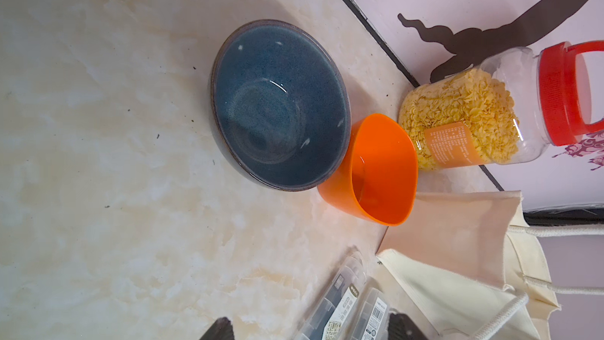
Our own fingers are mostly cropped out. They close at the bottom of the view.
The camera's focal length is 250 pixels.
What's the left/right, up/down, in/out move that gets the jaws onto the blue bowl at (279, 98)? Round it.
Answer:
1 in left, 2 in up, 9 in forward
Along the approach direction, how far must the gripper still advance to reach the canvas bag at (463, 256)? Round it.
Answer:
7 in
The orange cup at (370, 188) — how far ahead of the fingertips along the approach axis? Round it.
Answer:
10 in
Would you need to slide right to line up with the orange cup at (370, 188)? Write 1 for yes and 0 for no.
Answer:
1
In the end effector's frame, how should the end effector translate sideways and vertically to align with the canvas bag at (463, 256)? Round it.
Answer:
7 in right, 4 in down
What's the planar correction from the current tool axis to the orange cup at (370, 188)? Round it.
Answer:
3 in right, 3 in down
